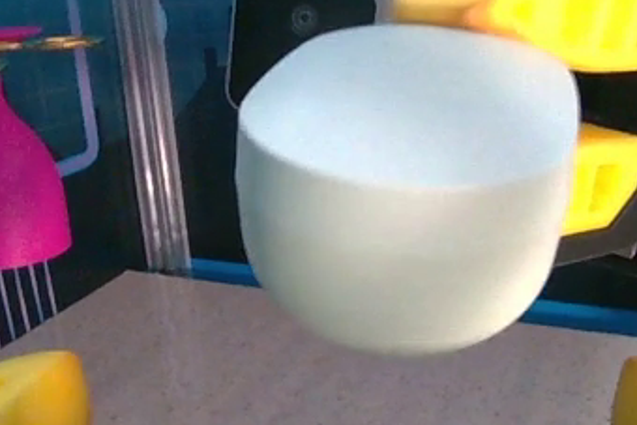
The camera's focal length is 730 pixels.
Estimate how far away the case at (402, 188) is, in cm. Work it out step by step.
Real span: about 4.1 cm
Edges: (237, 170), (569, 207)
Apparent span = sqrt((569 - 237)^2 + (207 - 170)^2) = 334 px
Depth = focal length * real span / apparent span = 730 * 4.1 / 334 = 9.0 cm
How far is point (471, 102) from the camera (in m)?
0.094
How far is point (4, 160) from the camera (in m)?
0.517
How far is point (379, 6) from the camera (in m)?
0.204
